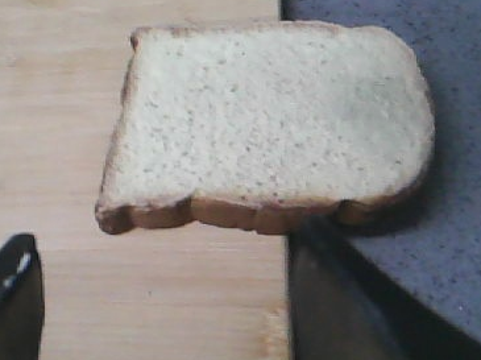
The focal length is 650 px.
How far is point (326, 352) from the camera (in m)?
0.094
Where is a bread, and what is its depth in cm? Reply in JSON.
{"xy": [258, 125], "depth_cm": 27.9}
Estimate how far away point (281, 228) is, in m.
0.259
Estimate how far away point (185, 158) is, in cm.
27.5
